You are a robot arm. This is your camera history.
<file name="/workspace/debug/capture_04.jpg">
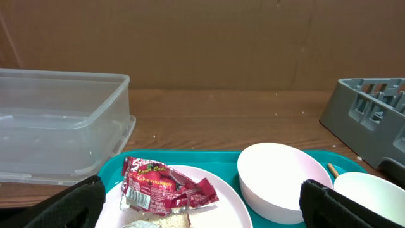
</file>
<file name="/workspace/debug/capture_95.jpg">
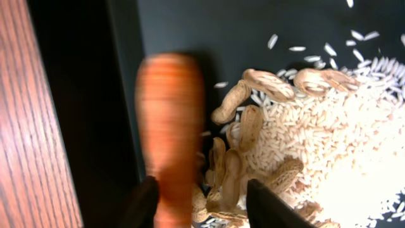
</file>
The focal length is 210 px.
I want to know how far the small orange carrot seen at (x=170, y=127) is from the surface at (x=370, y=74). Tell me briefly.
Around 9.9 centimetres, point to point.
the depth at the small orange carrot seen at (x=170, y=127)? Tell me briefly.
It's roughly 9.4 centimetres from the lens.
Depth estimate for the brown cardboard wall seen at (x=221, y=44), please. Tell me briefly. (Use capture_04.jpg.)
It's about 56.2 centimetres away.
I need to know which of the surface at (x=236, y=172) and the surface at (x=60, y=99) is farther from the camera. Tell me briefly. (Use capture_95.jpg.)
It's the surface at (x=236, y=172).
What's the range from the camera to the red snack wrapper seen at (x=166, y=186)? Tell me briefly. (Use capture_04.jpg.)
Its depth is about 27.4 centimetres.
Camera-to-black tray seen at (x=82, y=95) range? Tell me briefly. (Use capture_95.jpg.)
Looks like 10.1 centimetres.
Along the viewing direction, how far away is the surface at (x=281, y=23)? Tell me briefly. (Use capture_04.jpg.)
54.7 centimetres.
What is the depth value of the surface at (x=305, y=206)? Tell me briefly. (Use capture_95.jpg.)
I'd estimate 10.8 centimetres.
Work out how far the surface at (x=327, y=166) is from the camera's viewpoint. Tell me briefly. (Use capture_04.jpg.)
It's roughly 34.6 centimetres from the lens.
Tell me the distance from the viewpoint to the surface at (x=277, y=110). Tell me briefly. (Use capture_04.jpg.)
About 52.6 centimetres.
